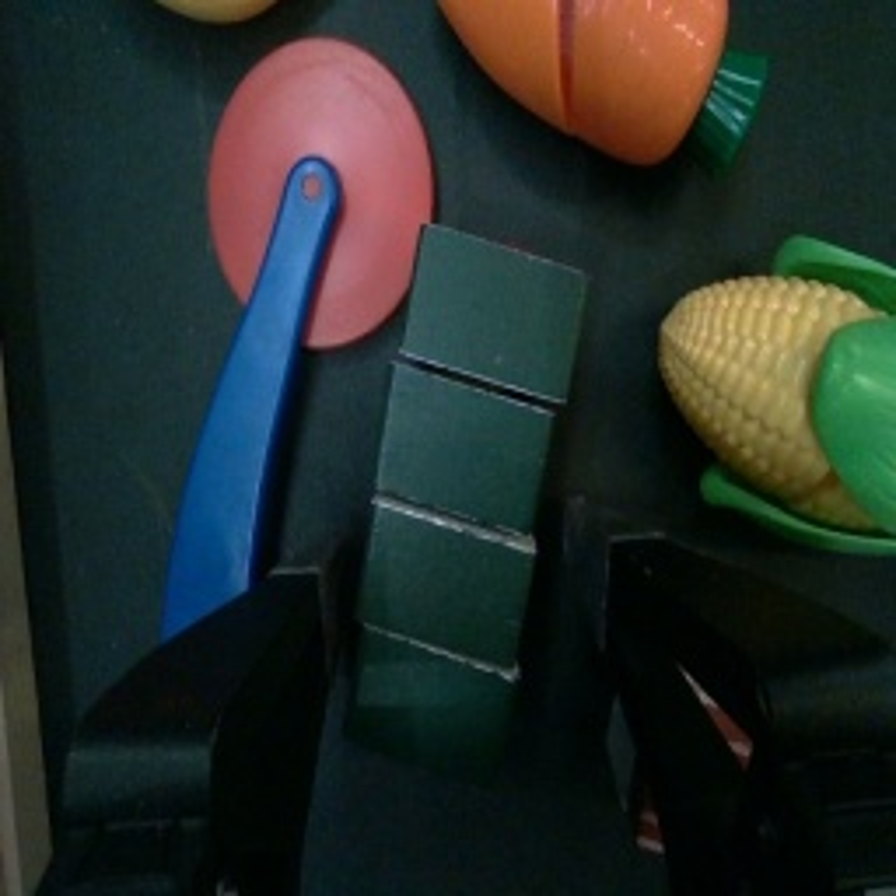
[request] gripper aperture needed for the green sushi roll seen at column 456, row 456? Tell me briefly.
[reply] That'd be about 1.3in.
[request] The carrot seen at column 593, row 64 — depth? Tell me briefly.
[reply] Approximately 4.5in.
[request] Report the depth value at the corn cob seen at column 782, row 379. Tell me briefly.
[reply] 4.3in.
[request] Depth-wise, the red disc seen at column 376, row 183 or the green sushi roll seen at column 456, row 456: which comes first? Tell me briefly.
[reply] The green sushi roll, it seems.
